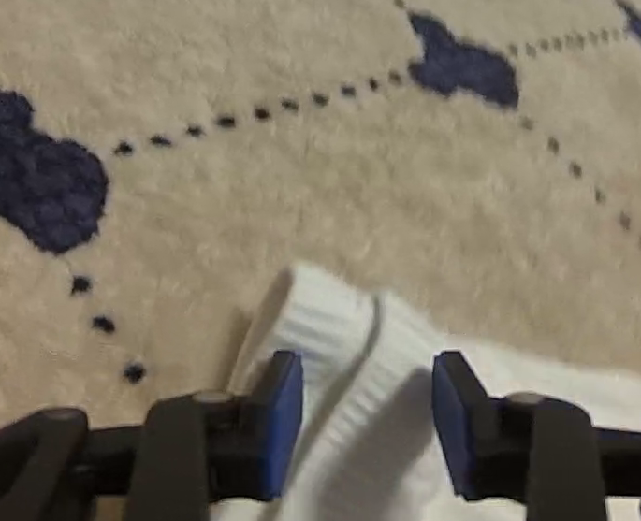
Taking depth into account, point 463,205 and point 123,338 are 0.133 metres apart.
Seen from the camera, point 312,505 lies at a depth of 0.154 metres.
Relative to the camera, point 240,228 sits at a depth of 0.218 metres.
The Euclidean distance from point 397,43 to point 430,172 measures 0.078 metres.
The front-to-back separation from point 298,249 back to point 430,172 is 0.038 metres.
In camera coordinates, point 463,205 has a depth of 0.253 metres.
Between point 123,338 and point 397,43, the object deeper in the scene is point 397,43.
